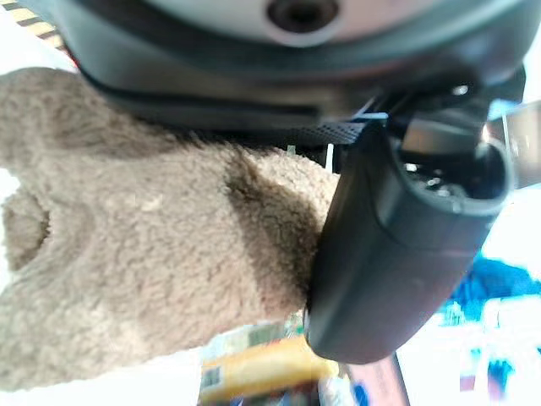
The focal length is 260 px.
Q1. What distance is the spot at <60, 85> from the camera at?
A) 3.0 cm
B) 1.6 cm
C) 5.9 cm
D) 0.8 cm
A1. C

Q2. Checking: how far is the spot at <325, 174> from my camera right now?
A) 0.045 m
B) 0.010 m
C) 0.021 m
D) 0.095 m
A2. D

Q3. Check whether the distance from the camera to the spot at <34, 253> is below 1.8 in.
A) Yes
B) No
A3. B

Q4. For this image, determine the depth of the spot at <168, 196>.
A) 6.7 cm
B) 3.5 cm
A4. A

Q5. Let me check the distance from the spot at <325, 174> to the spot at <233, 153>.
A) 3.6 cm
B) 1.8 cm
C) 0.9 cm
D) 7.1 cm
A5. A

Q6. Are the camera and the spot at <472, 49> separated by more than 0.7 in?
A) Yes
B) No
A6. A

